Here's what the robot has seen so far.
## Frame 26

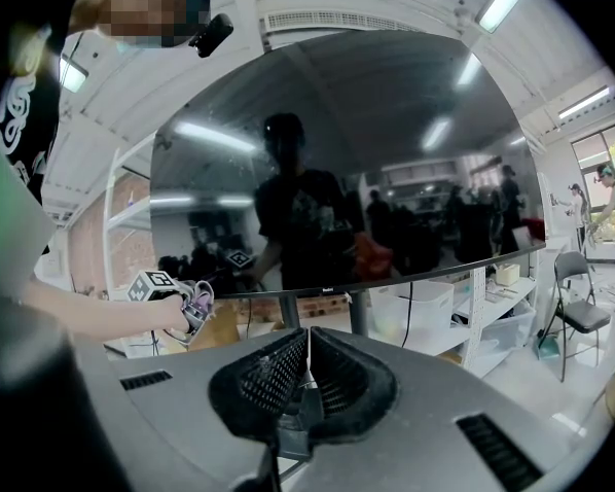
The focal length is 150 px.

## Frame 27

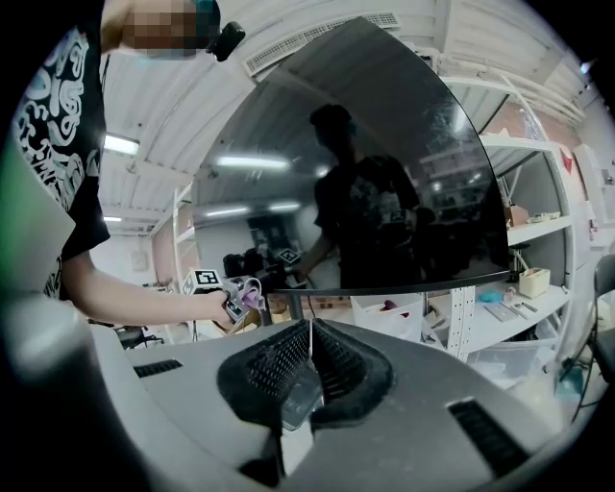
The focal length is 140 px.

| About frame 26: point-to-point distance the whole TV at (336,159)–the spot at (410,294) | 355 millimeters. |
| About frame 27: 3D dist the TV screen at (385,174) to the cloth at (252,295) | 436 millimeters. |
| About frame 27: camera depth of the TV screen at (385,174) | 204 millimeters. |
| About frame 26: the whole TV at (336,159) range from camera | 282 millimeters. |
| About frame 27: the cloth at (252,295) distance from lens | 398 millimeters. |
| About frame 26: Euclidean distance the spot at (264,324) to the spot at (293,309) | 819 millimeters. |
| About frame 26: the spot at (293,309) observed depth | 464 millimeters. |
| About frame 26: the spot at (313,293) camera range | 319 millimeters. |
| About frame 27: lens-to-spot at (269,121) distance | 324 millimeters. |
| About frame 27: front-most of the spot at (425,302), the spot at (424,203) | The spot at (424,203). |
